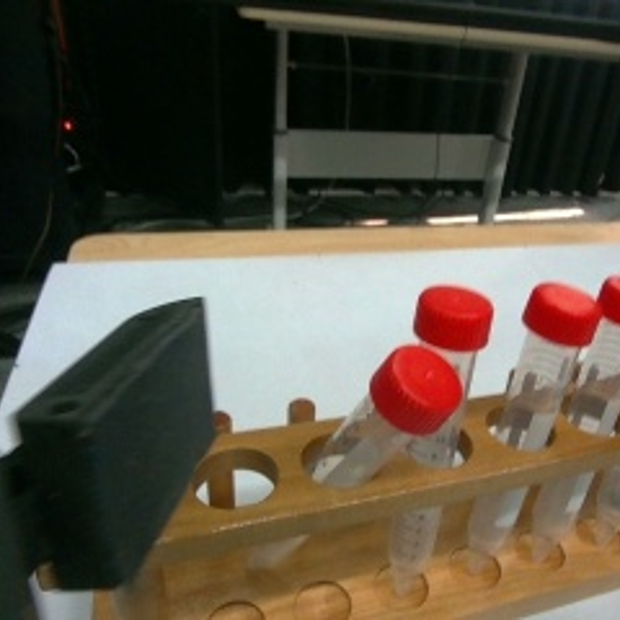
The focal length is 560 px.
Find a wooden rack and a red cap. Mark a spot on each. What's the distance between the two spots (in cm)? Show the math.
Wooden rack: at (197, 582), depth ~ 20.0 cm
Red cap: at (414, 383), depth ~ 13.3 cm
Gap in the image plane ~ 10.9 cm
Depth gap = 20.0 - 13.3 = 6.7 cm
Total distance = sqrt(gap in the image plane**2 + depth gap**2) = sqrt(10.9**2 + 6.7**2) = 12.8 cm
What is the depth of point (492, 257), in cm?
50.7
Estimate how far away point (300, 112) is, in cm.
192.5
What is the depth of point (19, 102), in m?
1.16
